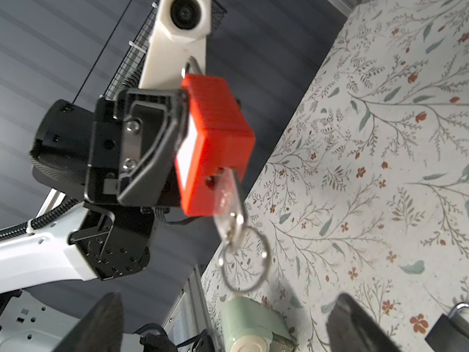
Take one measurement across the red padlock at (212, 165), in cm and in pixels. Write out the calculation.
Actual size ≈ 5.6 cm
Opposite edges: (208, 216), (221, 78)
Apparent size = √((221 − 208)² + (216 − 78)²) = 139 px
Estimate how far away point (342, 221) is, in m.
0.440
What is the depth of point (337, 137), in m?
0.544
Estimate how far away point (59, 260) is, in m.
0.303
